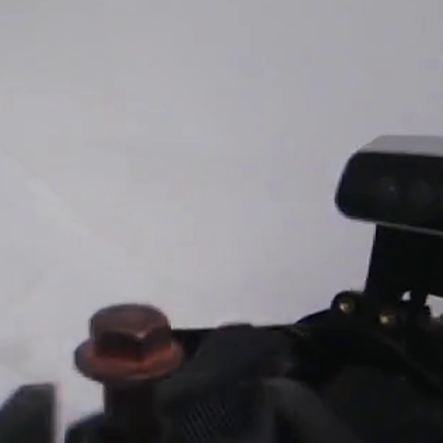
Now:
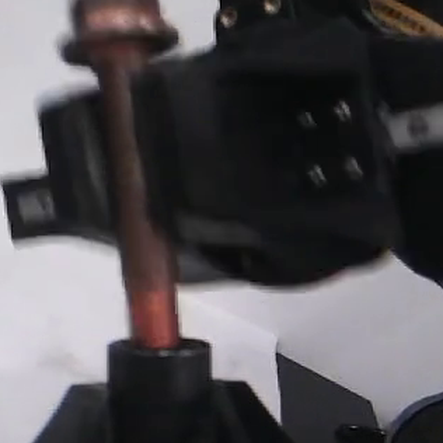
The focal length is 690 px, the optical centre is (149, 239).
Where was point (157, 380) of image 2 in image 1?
moved
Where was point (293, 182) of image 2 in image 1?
moved
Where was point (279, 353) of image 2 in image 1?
hidden
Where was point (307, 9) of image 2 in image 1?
moved
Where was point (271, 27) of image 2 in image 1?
moved
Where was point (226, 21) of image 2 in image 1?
moved
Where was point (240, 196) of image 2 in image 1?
moved
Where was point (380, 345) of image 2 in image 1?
hidden
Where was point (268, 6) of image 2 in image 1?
moved
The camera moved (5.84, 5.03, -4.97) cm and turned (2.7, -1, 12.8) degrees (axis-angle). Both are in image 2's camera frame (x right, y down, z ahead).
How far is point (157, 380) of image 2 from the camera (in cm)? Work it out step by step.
Same point in image 1: it moved, so can't triangulate
Depth ≈ 10.4 cm
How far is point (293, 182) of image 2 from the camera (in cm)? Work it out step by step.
Same point in image 1: it moved, so can't triangulate
Depth ≈ 14.9 cm
